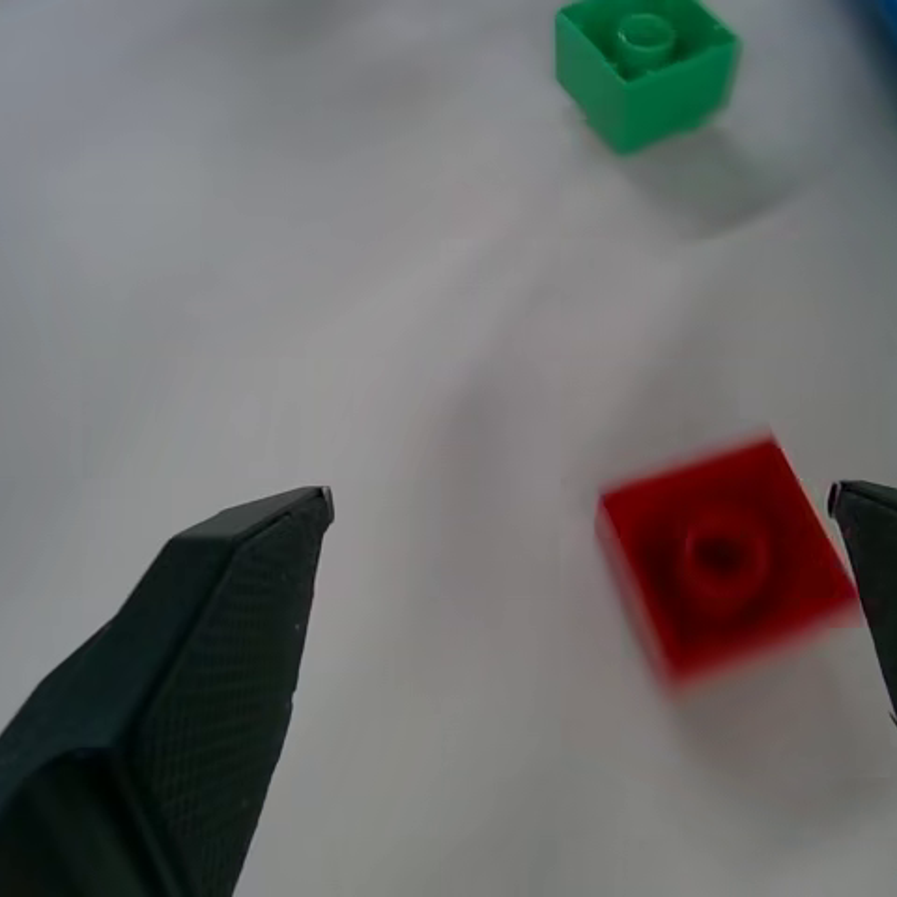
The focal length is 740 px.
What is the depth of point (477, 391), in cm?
15.4
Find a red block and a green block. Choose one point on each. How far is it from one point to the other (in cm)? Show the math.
Red block: at (724, 559), depth ≈ 12.3 cm
Green block: at (645, 66), depth ≈ 17.0 cm
Gap in the image plane ≈ 10.7 cm
Depth gap = 17.0 − 12.3 = 4.7 cm
Total distance = √(gap in the image plane² + depth gap²) = √(10.7² + 4.7²) = 11.7 cm
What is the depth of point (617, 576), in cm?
13.3
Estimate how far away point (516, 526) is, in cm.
14.0
